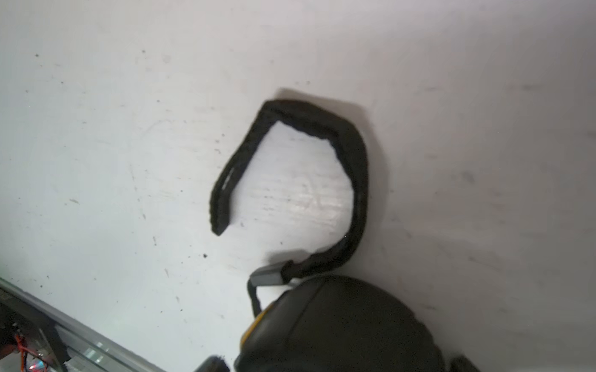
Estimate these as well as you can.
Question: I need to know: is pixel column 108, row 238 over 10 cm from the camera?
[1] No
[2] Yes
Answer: 2

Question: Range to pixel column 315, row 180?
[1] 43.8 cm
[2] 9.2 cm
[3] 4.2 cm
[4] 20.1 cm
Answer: 2

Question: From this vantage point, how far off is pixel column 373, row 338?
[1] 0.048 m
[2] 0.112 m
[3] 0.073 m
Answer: 3

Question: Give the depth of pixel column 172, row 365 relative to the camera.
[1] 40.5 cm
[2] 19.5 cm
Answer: 2

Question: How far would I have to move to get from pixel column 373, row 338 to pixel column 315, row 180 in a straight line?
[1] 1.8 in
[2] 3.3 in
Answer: 1

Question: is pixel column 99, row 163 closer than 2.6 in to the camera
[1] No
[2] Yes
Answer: 1

